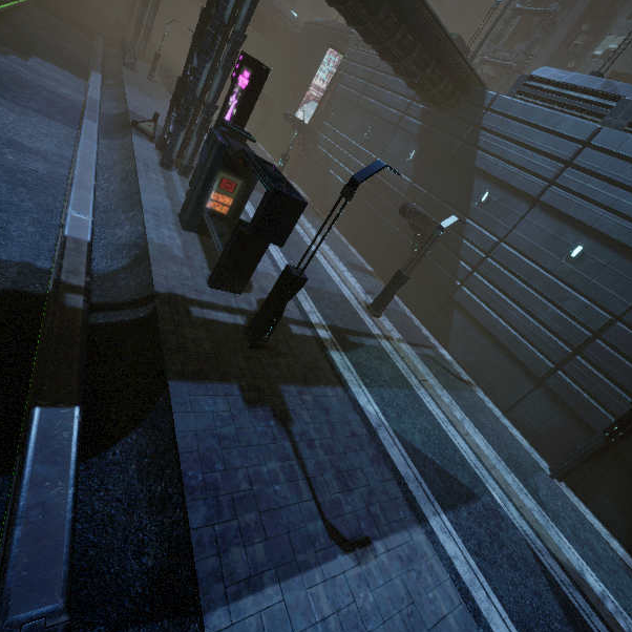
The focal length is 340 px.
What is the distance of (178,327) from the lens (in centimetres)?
833

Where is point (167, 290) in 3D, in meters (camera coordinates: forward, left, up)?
(9.18, 4.01, 0.71)

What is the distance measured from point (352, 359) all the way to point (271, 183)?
635 cm

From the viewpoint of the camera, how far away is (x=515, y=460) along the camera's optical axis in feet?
41.2

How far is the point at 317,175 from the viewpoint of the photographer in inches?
1185

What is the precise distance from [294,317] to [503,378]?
1076cm

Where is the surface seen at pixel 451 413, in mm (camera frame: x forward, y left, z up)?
(12663, -5153, -3659)

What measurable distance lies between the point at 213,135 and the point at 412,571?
43.5 feet

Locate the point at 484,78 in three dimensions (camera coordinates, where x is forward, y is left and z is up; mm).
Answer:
(31594, -16277, 22963)

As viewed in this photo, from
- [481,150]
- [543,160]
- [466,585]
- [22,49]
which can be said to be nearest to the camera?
[466,585]

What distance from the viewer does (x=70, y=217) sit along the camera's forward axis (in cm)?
996

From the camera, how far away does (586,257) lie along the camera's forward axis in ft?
45.8

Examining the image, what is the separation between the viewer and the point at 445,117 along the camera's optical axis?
2026cm

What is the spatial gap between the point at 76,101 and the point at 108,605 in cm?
2539

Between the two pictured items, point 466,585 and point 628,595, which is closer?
point 466,585

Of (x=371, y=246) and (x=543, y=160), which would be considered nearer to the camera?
(x=543, y=160)

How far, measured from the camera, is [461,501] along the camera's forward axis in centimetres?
901

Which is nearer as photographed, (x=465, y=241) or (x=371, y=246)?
(x=465, y=241)

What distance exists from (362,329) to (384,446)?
5.99 m

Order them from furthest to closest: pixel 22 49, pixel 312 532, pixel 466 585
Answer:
pixel 22 49
pixel 466 585
pixel 312 532

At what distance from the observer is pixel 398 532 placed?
711cm

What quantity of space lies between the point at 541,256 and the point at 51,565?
18.5 m

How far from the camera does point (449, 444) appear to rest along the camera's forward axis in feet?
35.7
